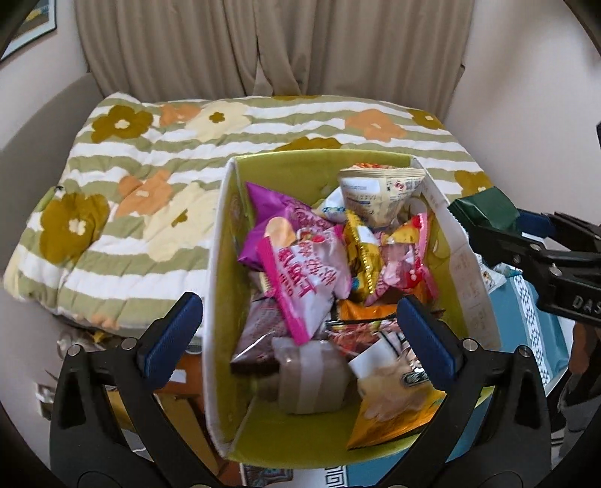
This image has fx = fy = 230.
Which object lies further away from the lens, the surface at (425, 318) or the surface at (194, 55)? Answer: The surface at (194, 55)
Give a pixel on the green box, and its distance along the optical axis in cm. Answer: (225, 233), 21.5 cm
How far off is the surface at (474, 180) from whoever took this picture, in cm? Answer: 74.4 cm
